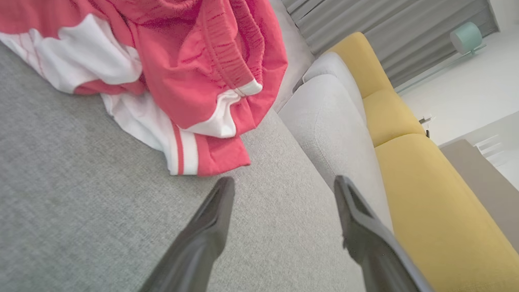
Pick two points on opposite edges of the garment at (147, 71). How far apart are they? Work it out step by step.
Actual span: about 16.9 cm
Endpoints: (37, 71), (284, 71)
Apparent span = 284 - 37 = 247 px
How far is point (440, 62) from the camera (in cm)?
323.4
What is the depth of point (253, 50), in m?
0.222
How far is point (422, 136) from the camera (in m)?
1.581
